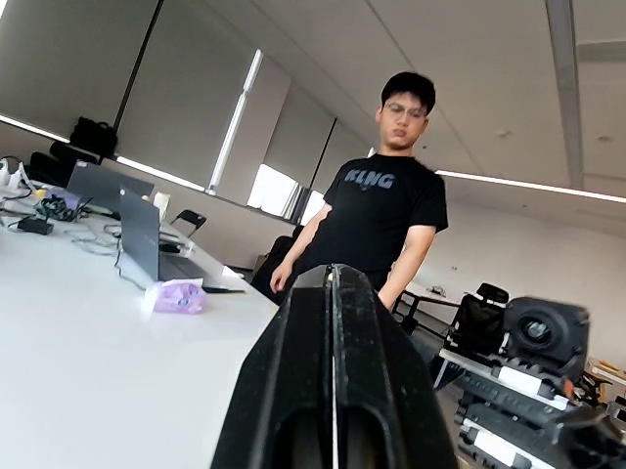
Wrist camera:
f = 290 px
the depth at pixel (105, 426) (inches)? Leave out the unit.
15.0

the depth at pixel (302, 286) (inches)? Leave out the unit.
3.1

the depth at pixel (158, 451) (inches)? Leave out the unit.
14.8

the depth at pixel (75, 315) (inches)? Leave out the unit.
23.0

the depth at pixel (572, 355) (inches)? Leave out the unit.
8.0

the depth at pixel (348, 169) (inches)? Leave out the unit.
44.3

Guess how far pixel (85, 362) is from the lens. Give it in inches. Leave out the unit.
18.6

